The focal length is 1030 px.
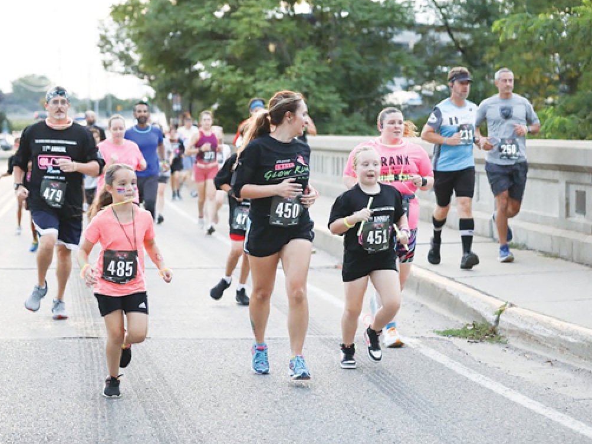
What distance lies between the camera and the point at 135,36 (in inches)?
1482

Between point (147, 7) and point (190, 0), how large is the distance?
5.18ft

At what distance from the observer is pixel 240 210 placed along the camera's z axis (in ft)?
31.5

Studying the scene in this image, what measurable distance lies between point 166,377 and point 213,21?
27932mm

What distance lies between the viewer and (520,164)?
1094 cm

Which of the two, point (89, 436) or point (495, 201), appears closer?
point (89, 436)

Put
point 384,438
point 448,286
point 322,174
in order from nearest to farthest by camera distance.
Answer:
point 384,438
point 448,286
point 322,174

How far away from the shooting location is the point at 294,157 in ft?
21.7

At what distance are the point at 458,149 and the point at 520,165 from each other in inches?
33.7

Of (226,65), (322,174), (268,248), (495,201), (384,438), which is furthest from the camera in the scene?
(226,65)

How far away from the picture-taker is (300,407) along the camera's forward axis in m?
6.07

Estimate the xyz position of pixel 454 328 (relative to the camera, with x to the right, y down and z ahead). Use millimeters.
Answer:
(1334, 896, 8604)

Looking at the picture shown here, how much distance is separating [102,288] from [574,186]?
6558mm

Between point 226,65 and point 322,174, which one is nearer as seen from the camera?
point 322,174

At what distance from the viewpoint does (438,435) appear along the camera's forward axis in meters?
5.49

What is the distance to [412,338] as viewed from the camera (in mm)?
8185

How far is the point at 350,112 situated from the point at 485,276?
1021 inches

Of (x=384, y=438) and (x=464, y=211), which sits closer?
(x=384, y=438)

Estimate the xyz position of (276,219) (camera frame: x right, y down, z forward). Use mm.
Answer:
(-123, -19, 6559)

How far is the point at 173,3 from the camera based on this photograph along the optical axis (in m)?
35.5

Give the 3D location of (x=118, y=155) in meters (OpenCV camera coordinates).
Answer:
(-2.17, -0.81, 12.58)

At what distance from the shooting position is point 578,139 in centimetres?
1777

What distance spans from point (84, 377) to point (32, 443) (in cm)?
151
